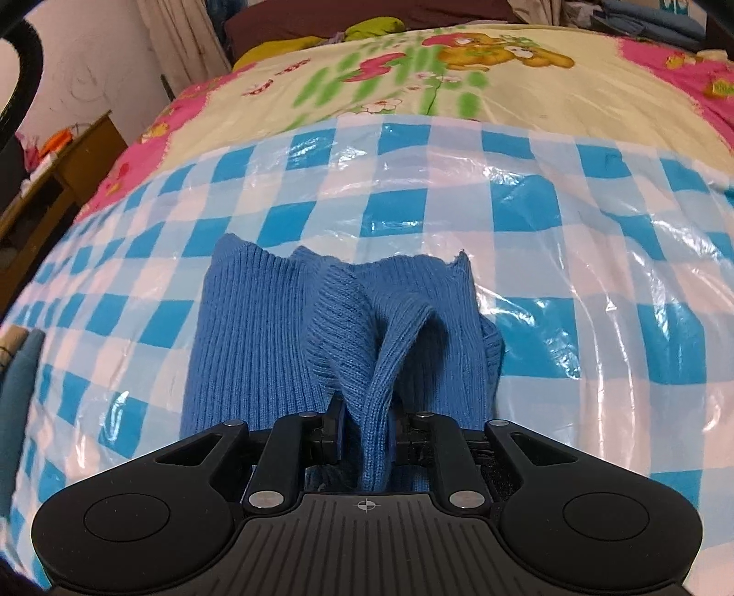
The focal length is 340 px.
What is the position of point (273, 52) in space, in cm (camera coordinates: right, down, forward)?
(-47.1, -132.9, 128.7)

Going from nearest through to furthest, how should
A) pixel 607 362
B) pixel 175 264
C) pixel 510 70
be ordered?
pixel 607 362, pixel 175 264, pixel 510 70

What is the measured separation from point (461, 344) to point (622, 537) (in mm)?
134

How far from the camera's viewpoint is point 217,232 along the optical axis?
0.349m

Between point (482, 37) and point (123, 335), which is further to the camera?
point (482, 37)

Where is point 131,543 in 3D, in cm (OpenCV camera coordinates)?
(-3.8, 3.7, 3.6)

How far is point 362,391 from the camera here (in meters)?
0.120

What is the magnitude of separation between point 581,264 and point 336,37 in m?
1.651

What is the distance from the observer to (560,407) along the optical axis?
0.547 ft

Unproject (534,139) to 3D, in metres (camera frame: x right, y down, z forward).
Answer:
(0.181, -0.194, 0.303)

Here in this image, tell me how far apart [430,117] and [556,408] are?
1.063ft

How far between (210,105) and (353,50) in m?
0.388

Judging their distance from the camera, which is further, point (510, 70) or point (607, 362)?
point (510, 70)

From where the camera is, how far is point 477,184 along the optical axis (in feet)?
0.865

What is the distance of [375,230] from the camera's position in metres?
0.275

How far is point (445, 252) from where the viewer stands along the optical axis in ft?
0.800

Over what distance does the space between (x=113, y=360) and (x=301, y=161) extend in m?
0.298

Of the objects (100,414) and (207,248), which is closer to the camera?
(100,414)

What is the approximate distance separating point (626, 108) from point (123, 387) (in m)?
0.702

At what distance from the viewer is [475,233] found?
0.243 meters

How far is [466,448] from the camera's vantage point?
0.074 metres

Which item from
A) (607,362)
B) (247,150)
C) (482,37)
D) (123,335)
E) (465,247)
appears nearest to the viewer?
(607,362)

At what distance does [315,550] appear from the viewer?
44mm
